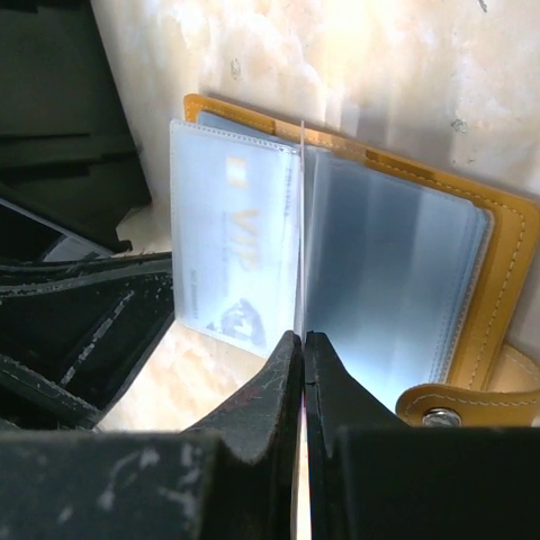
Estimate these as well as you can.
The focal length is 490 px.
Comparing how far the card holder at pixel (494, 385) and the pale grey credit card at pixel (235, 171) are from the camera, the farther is the pale grey credit card.
